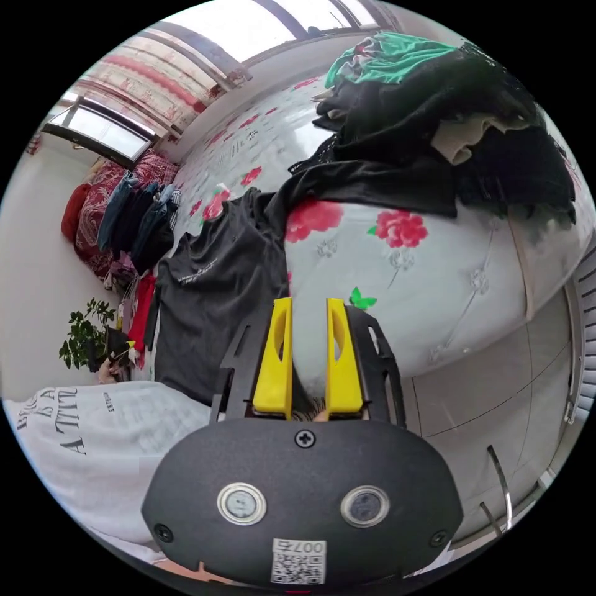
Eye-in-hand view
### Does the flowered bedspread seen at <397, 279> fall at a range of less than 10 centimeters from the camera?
no

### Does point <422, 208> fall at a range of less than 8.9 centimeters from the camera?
no

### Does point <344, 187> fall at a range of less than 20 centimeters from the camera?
no

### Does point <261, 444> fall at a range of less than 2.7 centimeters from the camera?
no

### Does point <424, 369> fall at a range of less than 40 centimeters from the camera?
yes

